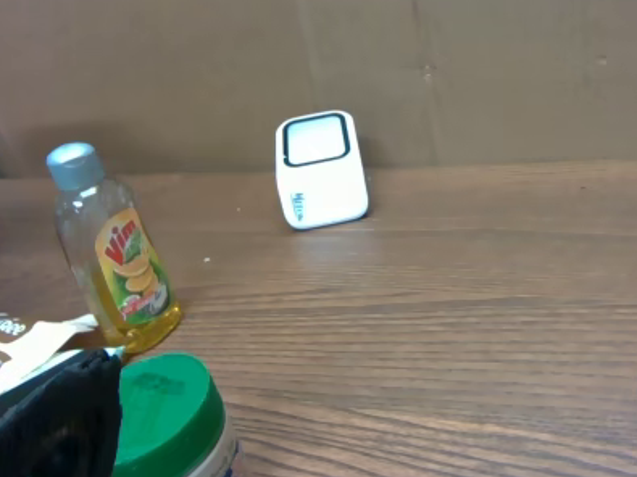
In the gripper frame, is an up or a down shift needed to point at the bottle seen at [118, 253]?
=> Move down.
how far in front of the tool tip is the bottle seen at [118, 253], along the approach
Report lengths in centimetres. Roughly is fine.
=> I'd say 25 cm.
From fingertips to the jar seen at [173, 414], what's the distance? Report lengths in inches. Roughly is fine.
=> About 7 in.
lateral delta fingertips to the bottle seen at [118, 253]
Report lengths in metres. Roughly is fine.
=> About 0.20 m to the left, I think.
